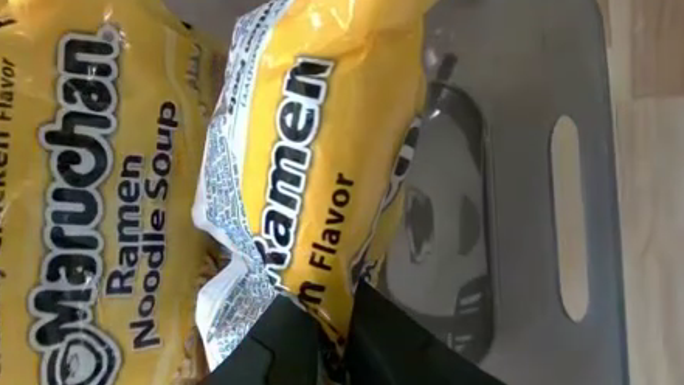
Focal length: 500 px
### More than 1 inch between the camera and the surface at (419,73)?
yes

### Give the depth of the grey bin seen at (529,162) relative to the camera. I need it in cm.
20.9 centimetres

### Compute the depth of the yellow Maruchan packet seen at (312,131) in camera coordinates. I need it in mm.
85 millimetres

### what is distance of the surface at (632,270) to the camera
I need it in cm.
20.3 centimetres

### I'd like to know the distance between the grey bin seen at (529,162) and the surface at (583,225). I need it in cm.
3.2 centimetres

